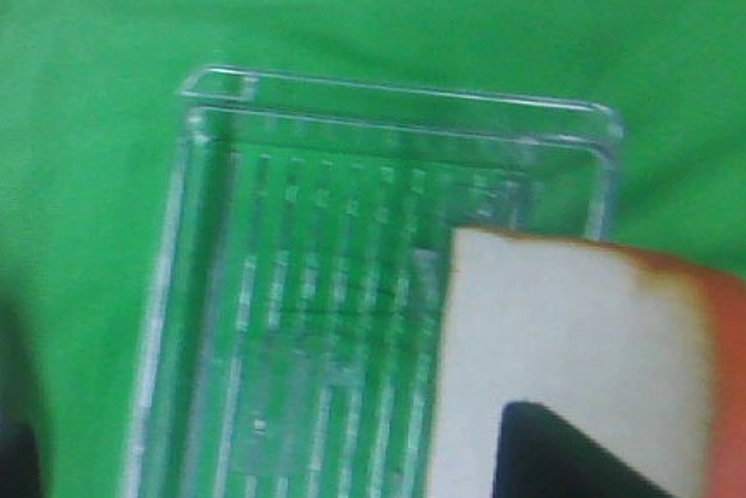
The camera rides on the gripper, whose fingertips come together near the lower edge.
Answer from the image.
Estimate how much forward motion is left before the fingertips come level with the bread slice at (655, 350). The bread slice at (655, 350): 2.7 inches.
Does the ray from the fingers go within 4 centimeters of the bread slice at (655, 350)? No
